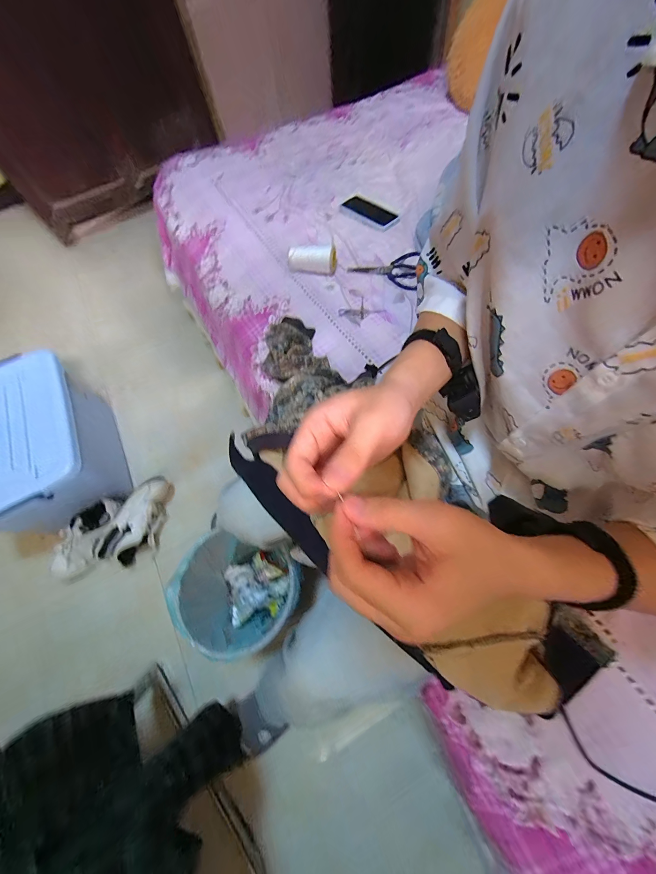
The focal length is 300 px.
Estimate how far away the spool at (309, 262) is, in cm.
72.8
